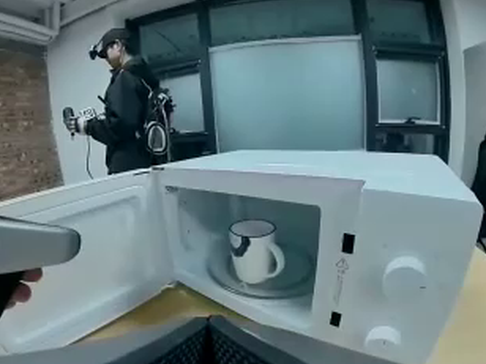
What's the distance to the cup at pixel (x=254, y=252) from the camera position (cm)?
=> Around 36.1 centimetres.
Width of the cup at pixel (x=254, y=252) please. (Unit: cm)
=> Around 7.5 centimetres.
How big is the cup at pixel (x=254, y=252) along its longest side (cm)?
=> Around 10.6 centimetres.
